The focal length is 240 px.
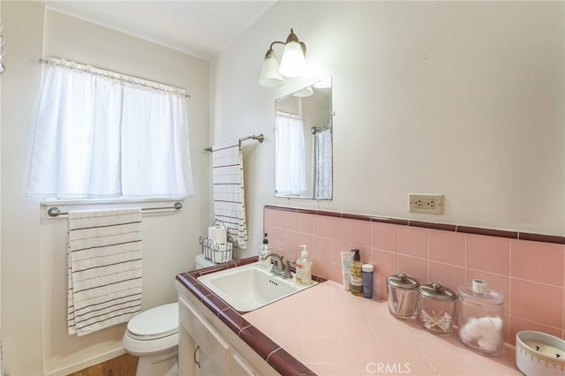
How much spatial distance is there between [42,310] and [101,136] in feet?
3.95

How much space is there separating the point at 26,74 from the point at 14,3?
42 cm

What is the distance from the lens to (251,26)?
1.78 meters

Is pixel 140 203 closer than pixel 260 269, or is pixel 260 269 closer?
pixel 260 269

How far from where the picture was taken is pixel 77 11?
1.62 metres

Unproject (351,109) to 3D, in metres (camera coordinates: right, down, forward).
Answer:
(0.33, -0.37, 1.13)

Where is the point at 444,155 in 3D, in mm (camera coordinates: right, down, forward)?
(579, -115, 859)

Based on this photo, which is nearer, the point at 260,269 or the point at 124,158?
the point at 260,269

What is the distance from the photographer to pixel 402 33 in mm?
964

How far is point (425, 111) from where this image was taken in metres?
0.90

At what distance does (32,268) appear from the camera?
4.99 ft

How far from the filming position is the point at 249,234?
5.83 ft

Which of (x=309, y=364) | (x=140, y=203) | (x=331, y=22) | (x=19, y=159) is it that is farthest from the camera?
(x=140, y=203)

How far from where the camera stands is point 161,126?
198cm

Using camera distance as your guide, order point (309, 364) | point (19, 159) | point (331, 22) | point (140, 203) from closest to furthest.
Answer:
point (309, 364) → point (331, 22) → point (19, 159) → point (140, 203)

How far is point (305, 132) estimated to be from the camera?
1361 millimetres

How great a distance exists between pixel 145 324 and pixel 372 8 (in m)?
2.13

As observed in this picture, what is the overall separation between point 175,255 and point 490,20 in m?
2.37

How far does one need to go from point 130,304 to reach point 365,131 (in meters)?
2.03

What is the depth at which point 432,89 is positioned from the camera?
2.91ft

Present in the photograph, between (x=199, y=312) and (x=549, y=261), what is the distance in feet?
4.01

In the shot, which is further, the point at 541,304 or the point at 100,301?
the point at 100,301

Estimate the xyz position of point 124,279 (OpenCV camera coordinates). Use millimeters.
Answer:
(-1170, 678, 1784)
